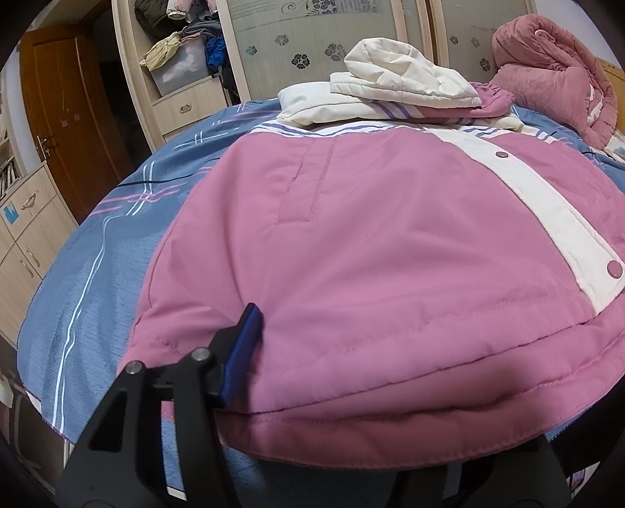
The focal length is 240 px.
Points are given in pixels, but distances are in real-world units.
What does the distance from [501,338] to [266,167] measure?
19.3 cm

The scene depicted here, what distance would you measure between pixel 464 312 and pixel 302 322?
6.5cm

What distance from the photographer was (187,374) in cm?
6.3

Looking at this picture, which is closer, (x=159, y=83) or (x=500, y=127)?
(x=500, y=127)

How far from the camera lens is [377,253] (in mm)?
109

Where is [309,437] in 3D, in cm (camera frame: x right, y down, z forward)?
(-0.1, 6.7, 6.5)

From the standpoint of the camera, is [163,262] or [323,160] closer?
[163,262]

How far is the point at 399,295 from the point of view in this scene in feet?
0.290

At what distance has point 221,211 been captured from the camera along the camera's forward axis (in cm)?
14.8

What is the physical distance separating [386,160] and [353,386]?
158mm

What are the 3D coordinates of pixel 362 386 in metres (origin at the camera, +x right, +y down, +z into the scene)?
(0.016, 0.044, 0.067)

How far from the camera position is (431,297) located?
0.277ft

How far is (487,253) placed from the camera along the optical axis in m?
0.098

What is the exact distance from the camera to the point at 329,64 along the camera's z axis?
86.3 centimetres

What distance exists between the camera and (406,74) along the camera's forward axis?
0.278m

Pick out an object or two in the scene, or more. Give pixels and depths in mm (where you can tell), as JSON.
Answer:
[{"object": "blue striped bed cover", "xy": [97, 281]}, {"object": "large pink padded jacket", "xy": [391, 241], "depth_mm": 110}, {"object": "brown door", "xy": [59, 118]}]

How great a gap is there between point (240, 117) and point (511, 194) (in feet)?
1.760
